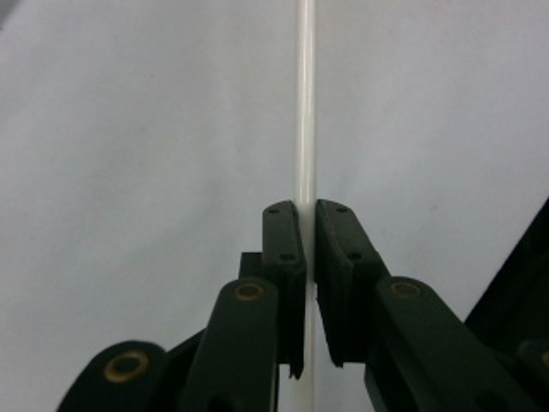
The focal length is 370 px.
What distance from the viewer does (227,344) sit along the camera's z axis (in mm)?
57

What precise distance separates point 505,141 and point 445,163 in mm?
27

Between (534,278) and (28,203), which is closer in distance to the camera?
(28,203)

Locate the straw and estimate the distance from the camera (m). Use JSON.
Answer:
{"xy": [304, 110], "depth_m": 0.087}

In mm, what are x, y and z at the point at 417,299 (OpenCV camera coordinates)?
(26, 17, 67)

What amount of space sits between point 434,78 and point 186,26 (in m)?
0.10

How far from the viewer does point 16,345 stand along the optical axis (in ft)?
0.46

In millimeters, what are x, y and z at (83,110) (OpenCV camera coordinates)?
(-74, -37, 144)

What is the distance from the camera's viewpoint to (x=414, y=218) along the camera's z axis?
146 millimetres

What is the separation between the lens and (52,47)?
0.475ft

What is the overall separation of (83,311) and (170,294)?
34 mm

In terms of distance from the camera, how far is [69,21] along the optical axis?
5.73 inches

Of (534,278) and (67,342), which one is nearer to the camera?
(67,342)

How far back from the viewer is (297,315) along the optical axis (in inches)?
2.94

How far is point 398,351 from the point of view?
58 mm

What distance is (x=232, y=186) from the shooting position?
144mm

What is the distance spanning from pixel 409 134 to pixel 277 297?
0.11 meters
